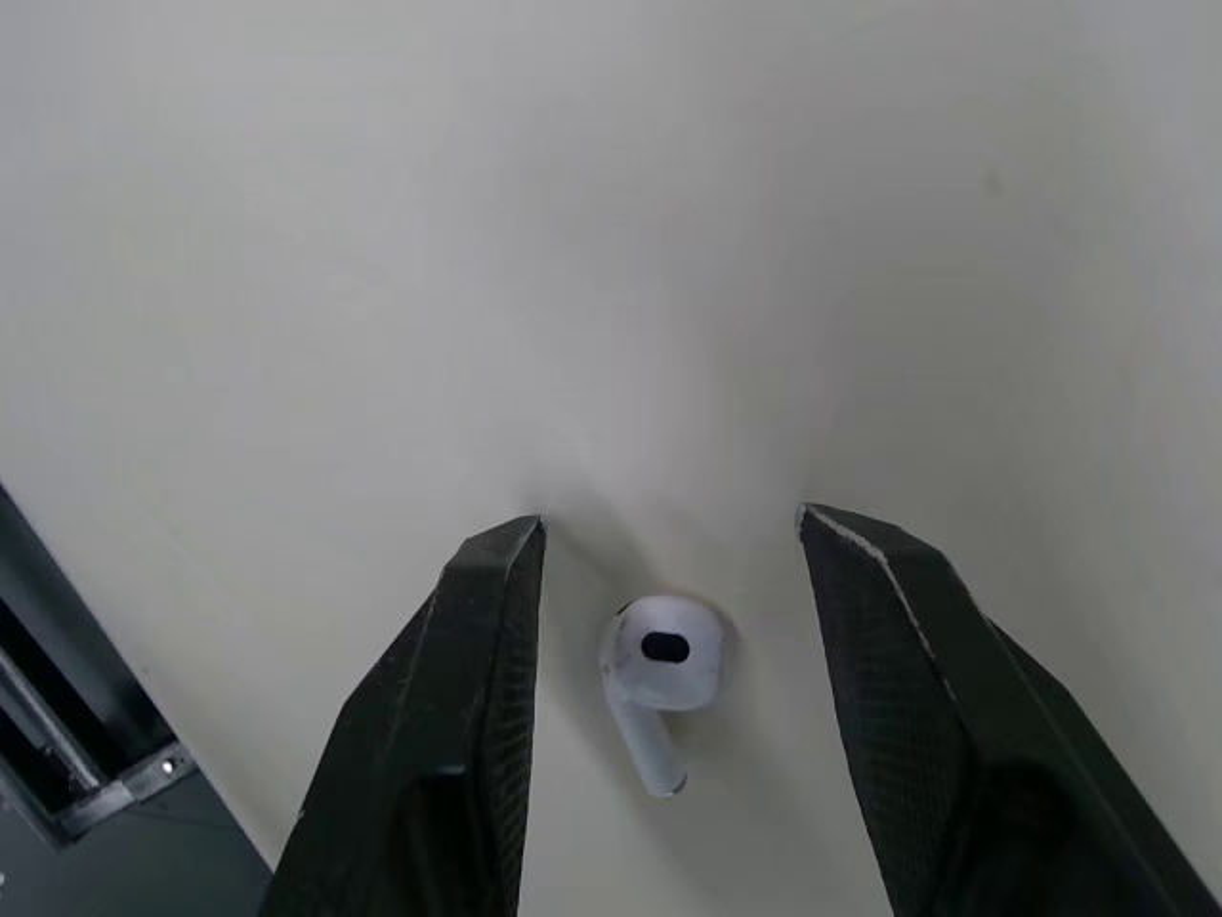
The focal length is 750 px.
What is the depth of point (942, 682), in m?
0.063
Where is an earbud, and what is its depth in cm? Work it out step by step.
Position in the image: (663, 644)
Endpoints: (638, 771), (673, 597)
Size in pixels = √((673 - 638)² + (771 - 597)²) = 177 px
Actual size ≈ 2.5 cm
Depth = focal length × actual size / size in pixels = 750 × 2.5 / 177 = 10.6 cm
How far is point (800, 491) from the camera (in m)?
0.101
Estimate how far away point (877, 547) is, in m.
0.080
